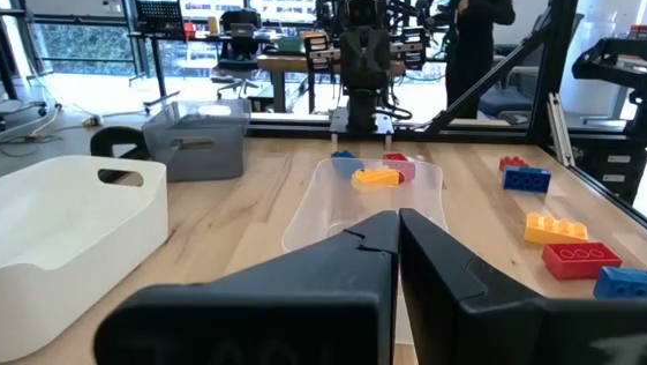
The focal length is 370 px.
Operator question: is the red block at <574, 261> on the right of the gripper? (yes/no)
yes
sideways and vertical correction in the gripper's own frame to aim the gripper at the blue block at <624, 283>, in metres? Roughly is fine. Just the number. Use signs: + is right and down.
[0.23, 0.16]
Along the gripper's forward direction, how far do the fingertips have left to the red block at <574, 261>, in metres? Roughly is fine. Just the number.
0.22
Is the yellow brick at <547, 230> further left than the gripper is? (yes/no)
no
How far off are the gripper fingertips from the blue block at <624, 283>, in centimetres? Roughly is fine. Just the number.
33
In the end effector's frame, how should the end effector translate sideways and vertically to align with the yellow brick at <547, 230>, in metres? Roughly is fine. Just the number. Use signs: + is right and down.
[0.20, 0.17]
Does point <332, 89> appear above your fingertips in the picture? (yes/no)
yes
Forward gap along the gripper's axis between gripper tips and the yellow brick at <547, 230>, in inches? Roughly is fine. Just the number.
11
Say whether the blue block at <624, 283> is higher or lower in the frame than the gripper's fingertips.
lower
